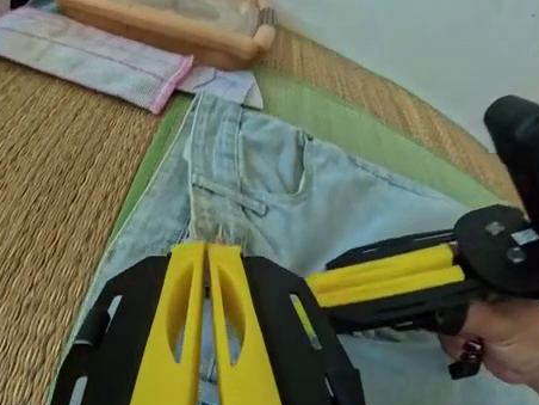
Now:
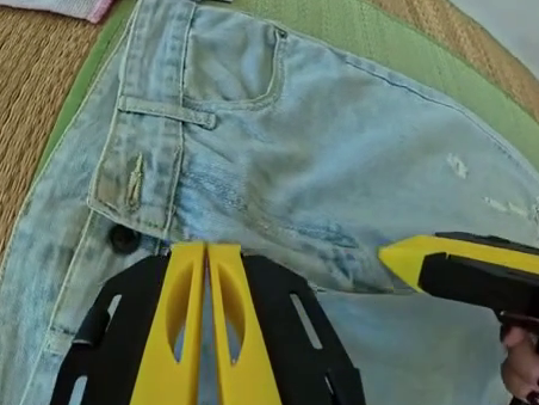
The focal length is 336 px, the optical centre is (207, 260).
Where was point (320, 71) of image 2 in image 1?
[338, 172]
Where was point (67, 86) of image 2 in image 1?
[136, 163]
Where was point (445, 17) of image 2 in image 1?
[429, 122]
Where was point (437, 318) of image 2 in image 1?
[448, 364]
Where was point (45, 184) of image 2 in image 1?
[127, 238]
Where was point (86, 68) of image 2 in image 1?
[152, 151]
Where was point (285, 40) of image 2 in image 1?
[312, 143]
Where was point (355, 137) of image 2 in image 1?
[366, 225]
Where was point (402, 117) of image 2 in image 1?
[400, 209]
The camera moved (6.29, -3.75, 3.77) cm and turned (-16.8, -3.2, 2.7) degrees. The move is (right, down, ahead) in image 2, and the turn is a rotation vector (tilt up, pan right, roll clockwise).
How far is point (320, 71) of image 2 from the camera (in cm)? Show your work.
Match in image 1: (338, 172)
Lens distortion: too large to triangulate
Depth by eye: about 32.2 cm
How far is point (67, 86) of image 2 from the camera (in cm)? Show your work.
Match in image 1: (136, 163)
Lens distortion: too large to triangulate
Depth by eye: about 26.4 cm
